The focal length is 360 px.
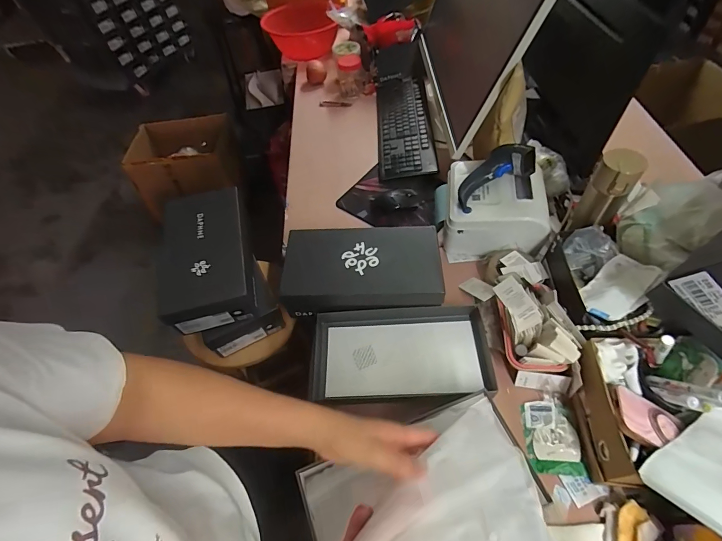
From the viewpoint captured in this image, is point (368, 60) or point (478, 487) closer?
point (478, 487)

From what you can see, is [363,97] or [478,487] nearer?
[478,487]

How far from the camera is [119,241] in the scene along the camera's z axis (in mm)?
1772

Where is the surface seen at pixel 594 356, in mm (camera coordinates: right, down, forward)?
(342, 127, 529)

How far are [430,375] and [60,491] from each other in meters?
0.523

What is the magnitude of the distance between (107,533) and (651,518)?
2.003ft

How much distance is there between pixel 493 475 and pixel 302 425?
0.702 feet

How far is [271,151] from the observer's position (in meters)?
1.651

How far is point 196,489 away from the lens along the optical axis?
0.412 meters

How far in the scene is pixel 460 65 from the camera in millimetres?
1468

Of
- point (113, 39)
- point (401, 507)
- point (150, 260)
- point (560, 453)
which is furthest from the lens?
point (113, 39)

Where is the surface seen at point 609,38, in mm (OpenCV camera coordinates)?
(443, -414, 643)

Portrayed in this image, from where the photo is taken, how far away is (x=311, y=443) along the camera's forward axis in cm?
39.1

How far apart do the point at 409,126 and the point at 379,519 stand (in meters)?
0.931

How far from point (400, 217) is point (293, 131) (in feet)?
1.884

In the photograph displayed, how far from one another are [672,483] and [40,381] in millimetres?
615

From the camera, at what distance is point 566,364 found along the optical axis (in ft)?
1.866

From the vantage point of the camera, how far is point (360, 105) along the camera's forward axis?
113.3cm

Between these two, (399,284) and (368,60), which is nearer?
(399,284)

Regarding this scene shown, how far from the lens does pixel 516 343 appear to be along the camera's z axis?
596mm

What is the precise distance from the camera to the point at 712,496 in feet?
1.275

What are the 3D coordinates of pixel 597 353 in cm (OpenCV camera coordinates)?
(34.3, 12.1, 52.4)

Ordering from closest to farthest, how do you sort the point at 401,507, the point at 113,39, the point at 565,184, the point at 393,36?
the point at 401,507 → the point at 565,184 → the point at 393,36 → the point at 113,39
